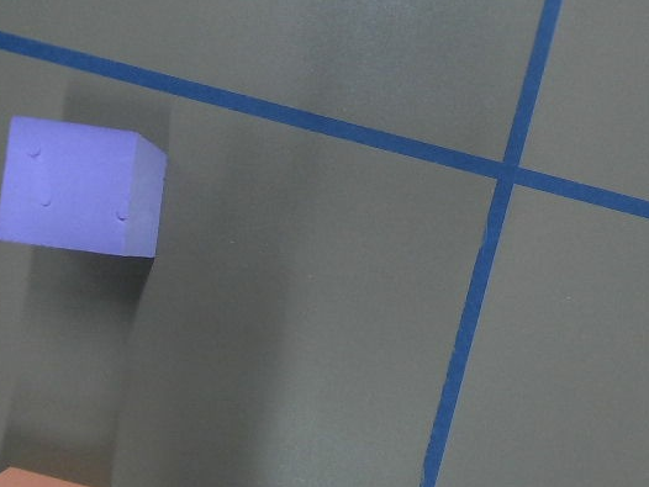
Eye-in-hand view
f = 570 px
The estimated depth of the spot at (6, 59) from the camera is 13.1 inches.
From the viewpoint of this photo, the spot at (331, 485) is 13.1 inches away.
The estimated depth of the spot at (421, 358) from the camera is 13.3 inches.
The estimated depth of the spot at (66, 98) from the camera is 13.1 inches.
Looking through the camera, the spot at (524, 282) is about 13.4 inches away.
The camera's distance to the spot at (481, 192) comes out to 13.4 inches.
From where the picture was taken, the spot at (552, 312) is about 13.4 inches away.
